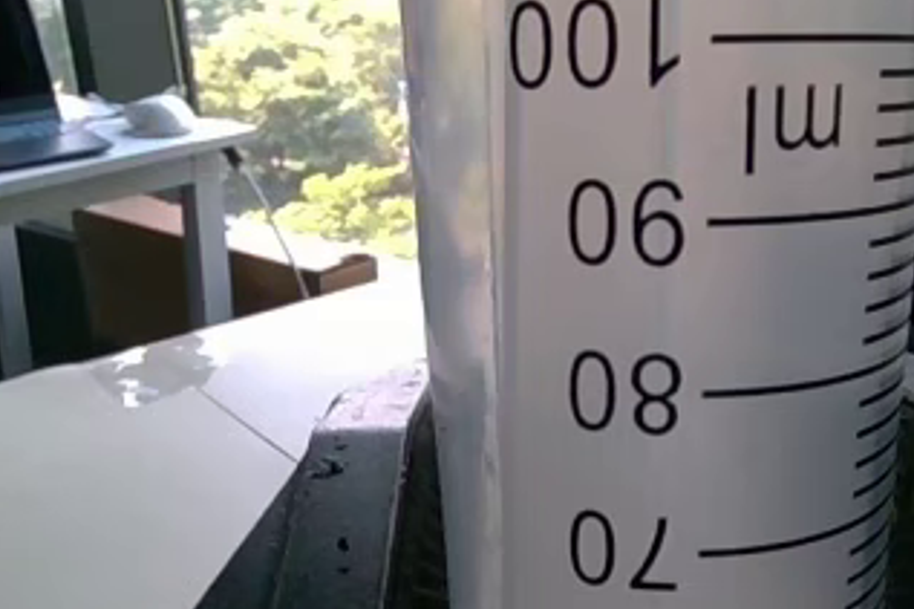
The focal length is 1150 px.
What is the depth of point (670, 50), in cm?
6.1
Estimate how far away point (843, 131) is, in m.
0.065
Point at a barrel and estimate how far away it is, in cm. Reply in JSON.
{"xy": [693, 373], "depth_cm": 6.6}
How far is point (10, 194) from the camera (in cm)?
102.0
